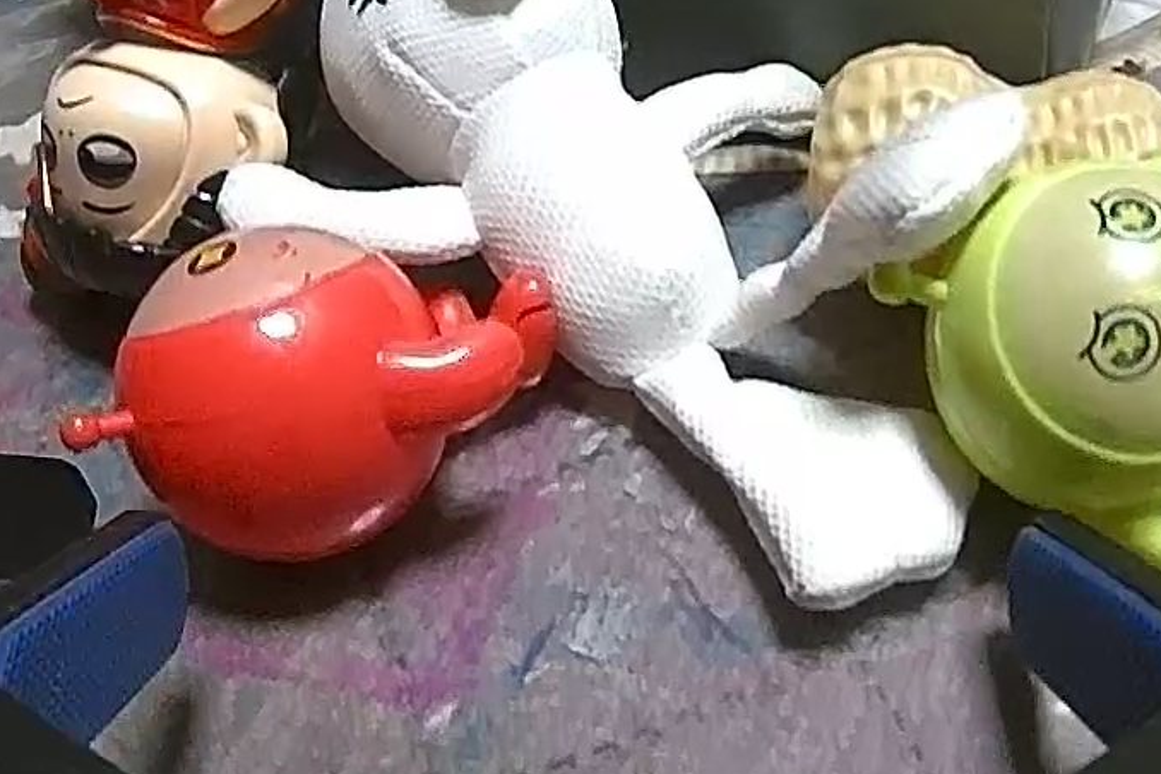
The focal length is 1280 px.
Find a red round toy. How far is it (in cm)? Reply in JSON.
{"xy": [288, 386], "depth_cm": 17.4}
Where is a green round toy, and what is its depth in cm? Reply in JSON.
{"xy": [1108, 346], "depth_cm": 15.8}
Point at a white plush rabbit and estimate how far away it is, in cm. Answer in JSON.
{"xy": [531, 96], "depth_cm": 21.8}
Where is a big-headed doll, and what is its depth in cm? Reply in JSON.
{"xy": [151, 127], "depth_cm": 22.2}
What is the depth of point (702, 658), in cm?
17.2
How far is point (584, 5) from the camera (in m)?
0.227
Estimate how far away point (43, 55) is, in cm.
34.8
